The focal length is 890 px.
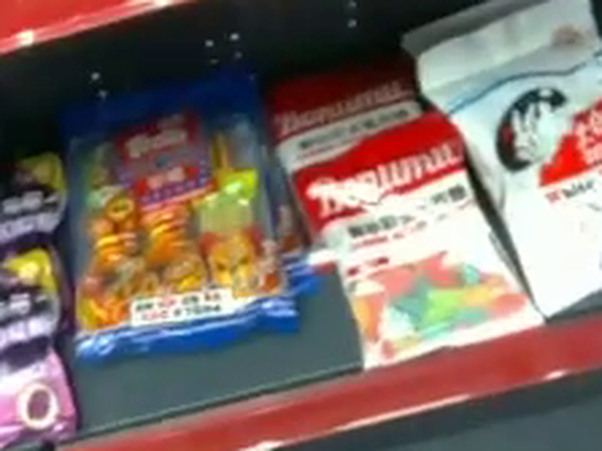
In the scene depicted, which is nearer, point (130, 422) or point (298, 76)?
point (130, 422)

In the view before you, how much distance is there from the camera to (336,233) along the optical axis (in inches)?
25.33

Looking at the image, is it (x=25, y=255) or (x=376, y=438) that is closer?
(x=25, y=255)

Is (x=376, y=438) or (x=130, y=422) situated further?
(x=376, y=438)

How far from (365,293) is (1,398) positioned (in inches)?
10.73

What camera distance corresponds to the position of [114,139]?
2.323 feet

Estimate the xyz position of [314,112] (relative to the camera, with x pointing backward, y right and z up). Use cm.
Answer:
(-72.9, 0.7, 8.9)

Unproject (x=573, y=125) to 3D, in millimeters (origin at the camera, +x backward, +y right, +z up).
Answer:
(-663, 190, 68)

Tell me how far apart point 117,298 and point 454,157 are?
0.856 ft

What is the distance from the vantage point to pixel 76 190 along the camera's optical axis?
2.275ft

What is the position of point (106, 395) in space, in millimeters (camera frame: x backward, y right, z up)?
(-624, -141, -124)

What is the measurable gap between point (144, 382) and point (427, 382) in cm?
20.0

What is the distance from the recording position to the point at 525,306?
63.3cm

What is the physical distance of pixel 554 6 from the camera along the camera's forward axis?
701mm

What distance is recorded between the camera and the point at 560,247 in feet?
2.098

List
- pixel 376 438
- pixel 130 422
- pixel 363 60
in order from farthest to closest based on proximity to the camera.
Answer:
pixel 376 438, pixel 363 60, pixel 130 422

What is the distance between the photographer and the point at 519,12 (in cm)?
69.6

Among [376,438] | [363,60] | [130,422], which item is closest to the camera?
[130,422]

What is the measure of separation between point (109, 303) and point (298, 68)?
10.64 inches

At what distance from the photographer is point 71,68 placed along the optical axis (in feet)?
2.354

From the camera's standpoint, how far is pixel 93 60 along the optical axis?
719 millimetres

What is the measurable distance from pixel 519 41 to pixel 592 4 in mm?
124

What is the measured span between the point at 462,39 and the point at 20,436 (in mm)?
433
